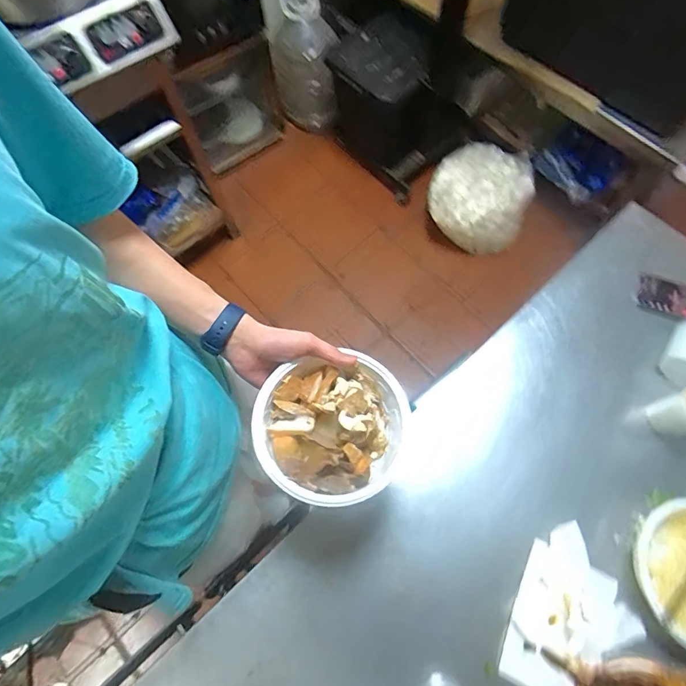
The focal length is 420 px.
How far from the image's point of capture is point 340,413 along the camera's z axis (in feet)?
1.548

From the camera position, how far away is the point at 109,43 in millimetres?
972

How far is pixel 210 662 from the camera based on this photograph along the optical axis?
1.794 feet

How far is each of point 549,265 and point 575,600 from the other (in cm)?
119.9

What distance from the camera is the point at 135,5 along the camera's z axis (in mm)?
949

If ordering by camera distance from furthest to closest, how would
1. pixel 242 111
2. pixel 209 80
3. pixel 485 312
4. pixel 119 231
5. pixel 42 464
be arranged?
pixel 242 111 > pixel 209 80 > pixel 485 312 > pixel 119 231 > pixel 42 464

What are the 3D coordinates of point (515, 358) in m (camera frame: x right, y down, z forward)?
(0.285, 0.023, 0.671)

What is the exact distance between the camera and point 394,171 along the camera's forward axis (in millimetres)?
1774

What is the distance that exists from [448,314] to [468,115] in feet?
3.114

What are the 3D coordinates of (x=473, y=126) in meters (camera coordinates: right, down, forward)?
(0.602, -0.997, 1.844)

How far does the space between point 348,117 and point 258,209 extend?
0.569 m

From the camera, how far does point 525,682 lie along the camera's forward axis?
0.513 meters

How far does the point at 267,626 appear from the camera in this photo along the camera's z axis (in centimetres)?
56.6

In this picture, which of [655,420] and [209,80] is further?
[209,80]

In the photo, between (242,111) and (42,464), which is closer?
(42,464)

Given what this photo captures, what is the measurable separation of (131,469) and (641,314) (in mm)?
775

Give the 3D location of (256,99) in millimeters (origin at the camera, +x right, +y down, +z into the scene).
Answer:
(-386, -1112, 1902)

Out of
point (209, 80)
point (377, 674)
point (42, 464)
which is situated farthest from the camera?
point (209, 80)

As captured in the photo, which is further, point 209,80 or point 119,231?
point 209,80

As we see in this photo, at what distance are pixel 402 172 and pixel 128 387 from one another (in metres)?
1.649

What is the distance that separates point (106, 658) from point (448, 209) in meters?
1.721

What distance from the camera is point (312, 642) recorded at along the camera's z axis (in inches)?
22.30

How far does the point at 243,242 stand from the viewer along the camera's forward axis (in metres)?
1.729
